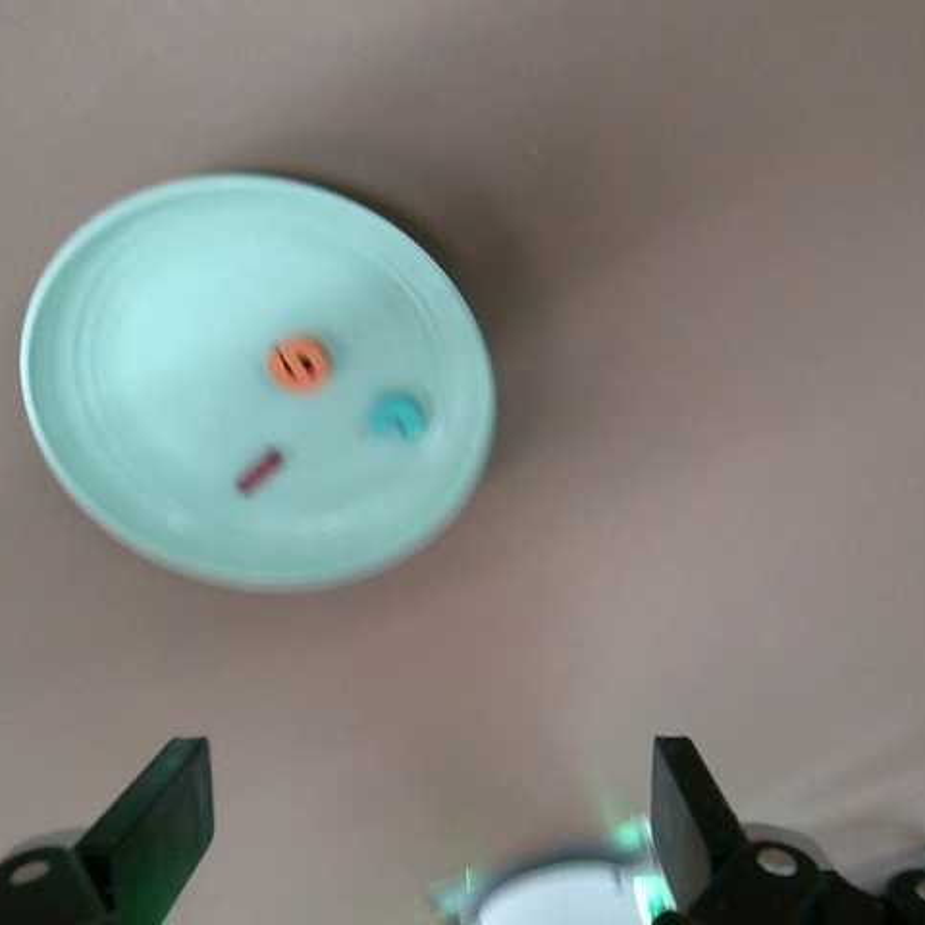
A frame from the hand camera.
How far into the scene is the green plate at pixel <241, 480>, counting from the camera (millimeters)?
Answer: 363 mm
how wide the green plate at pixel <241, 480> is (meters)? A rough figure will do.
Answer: 0.20 m
